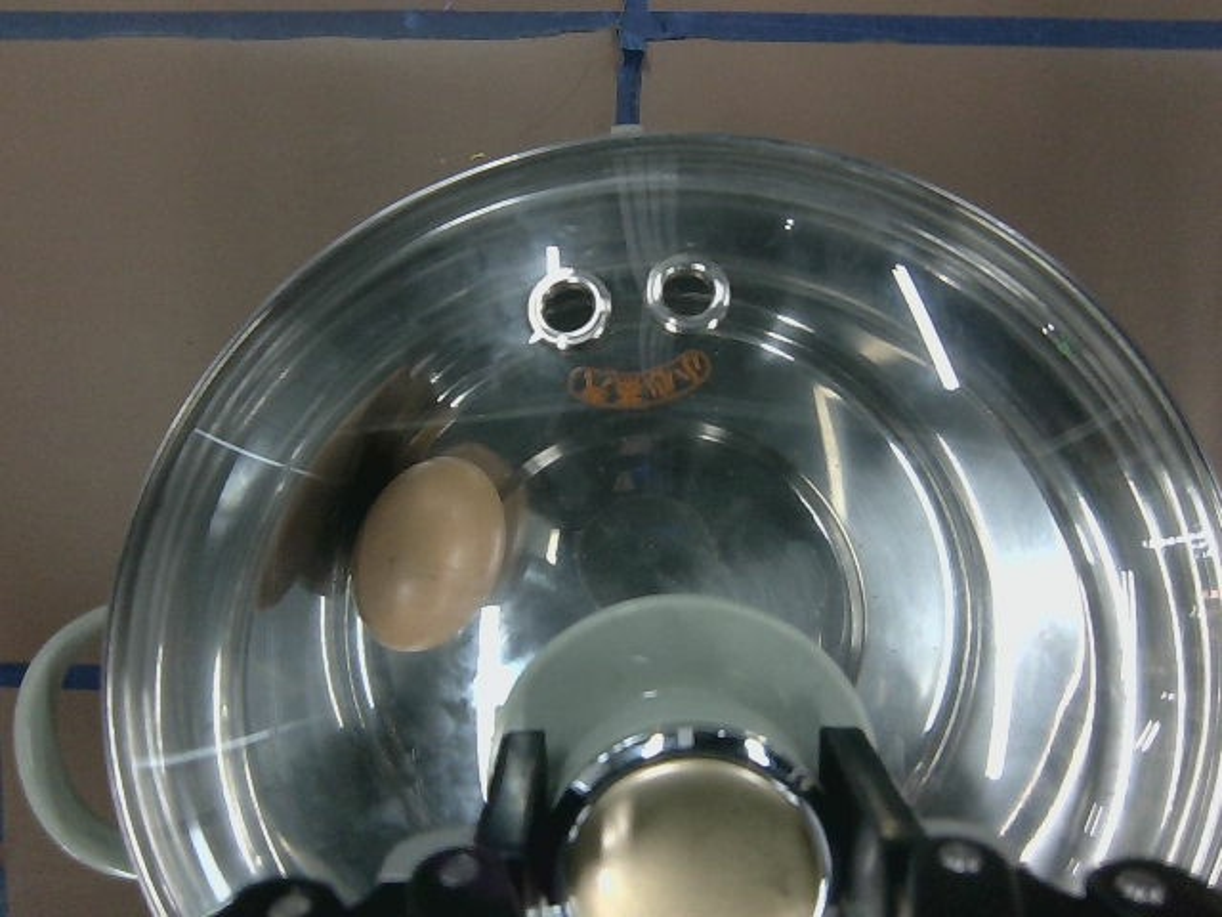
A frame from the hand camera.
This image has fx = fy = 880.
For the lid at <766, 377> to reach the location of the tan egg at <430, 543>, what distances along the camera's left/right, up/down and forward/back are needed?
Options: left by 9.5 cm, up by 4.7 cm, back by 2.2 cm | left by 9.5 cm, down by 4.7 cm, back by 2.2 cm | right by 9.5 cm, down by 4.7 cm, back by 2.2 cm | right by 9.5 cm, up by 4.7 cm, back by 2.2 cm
left by 9.5 cm, down by 4.7 cm, back by 2.2 cm
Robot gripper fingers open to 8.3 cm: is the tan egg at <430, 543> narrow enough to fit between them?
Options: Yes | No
Yes
